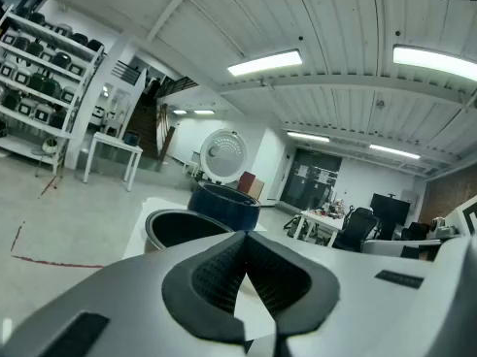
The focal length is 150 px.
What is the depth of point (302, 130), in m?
4.125
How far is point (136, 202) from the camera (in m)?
1.960
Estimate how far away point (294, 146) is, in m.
5.414
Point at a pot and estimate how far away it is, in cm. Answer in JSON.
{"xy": [219, 202], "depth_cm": 46.2}
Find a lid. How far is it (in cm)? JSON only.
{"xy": [222, 150], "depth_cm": 72.2}
